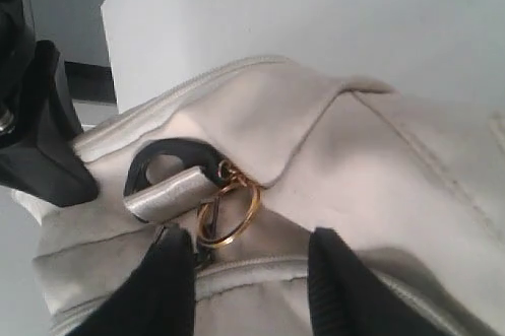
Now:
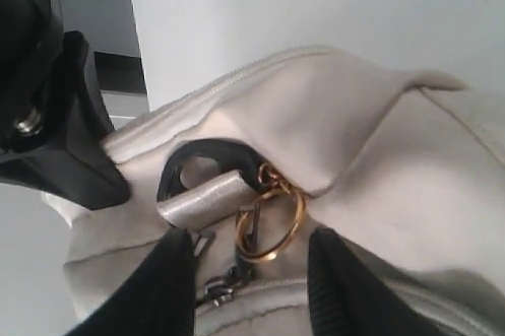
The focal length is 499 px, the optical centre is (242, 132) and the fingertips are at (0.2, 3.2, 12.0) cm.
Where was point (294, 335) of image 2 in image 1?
[248, 310]
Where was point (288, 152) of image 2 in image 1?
[243, 149]
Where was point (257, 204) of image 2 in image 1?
[216, 197]
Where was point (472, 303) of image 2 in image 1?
[403, 276]
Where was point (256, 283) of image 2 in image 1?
[214, 266]
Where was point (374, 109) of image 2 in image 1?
[314, 109]
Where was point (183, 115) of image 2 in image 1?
[148, 117]
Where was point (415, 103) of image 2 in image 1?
[347, 103]
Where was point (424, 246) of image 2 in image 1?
[360, 227]
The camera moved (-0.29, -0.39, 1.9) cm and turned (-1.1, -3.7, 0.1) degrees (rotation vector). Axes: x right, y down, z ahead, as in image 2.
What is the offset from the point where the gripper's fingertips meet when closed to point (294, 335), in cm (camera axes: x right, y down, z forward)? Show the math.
In image 1: (248, 310)
Lens distortion: small
With the camera's turn undone = (248, 310) rotated by (1.1, 3.7, -0.1) degrees = (280, 300)
Disparity in y = 300 - 335 = -35 px
Pixels from centre = 300 - 132 = 168 px
Depth = (focal length * move down - pixels from centre * move ahead) / disparity = (499 * (-0.39) - 168 * 1.9) / (-35) = (-194.61 - 319.2) / (-35) = -513.81 / (-35) = 14.7 cm
Right of the camera = (x - centre x) * depth / focal length = (294 - 242) * 14.7 / 499 = 1.5 cm
Down from the camera = (y - centre y) * depth / focal length = (335 - 132) * 14.7 / 499 = 6.0 cm
Offset = (right, down, depth) - fingertips = (1.5, 6.0, 14.7) - (0.2, 3.2, 12.0) = (1.3, 2.8, 2.7) cm
Would closing now pinch that exact spot? no
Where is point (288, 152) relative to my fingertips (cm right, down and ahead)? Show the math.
In image 1: (243, 149)
Lens distortion: small
With the camera's turn undone = (243, 149) rotated by (1.1, 3.7, -0.1) degrees = (275, 139)
Disparity in x = 275 - 288 = -13 px
Pixels from centre = 275 - 242 = 33 px
Depth = (focal length * move right - pixels from centre * move ahead) / disparity = (499 * (-0.29) - 33 * 1.9) / (-13) = (-144.71 - 62.7) / (-13) = -207.41 / (-13) = 16.0 cm
Right of the camera = (x - centre x) * depth / focal length = (288 - 242) * 16.0 / 499 = 1.5 cm
Down from the camera = (y - centre y) * depth / focal length = (152 - 132) * 16.0 / 499 = 0.6 cm
Offset = (right, down, depth) - fingertips = (1.5, 0.6, 16.0) - (0.2, 3.2, 12.0) = (1.3, -2.6, 4.0) cm
Would closing now pinch that exact spot? no
